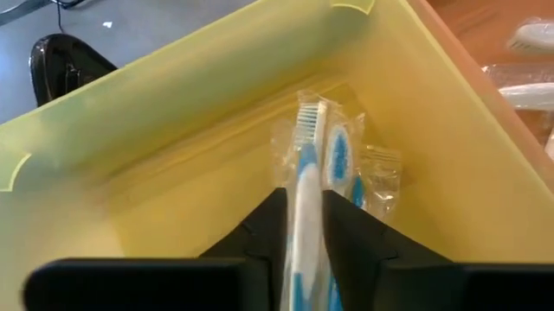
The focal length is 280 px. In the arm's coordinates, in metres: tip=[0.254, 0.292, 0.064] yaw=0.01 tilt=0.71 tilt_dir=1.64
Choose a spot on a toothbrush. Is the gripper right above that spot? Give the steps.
Toothbrush: at (339, 160)
Spot straight below the gripper: (303, 214)
Error right in the image: about 0.017 m
Error up in the image: about 0.025 m
Image right, in the arm's axes = (cos(yaw), sin(yaw)) = (cos(0.01), sin(0.01)) = (1.000, 0.010)
Image up, in the arm's axes = (-sin(yaw), cos(yaw)) = (-0.010, 1.000)
Move = error right * image right + error up * image up = 0.017 * (1.000, 0.010) + 0.025 * (-0.010, 1.000) = (0.017, 0.025) m
Target = tip + move = (0.254, 0.292) + (0.017, 0.025) = (0.271, 0.317) m
Length of the move = sqrt(0.017^2 + 0.025^2) = 0.030 m
Lined up (within 0.02 m)? 0.030 >= 0.02, so no
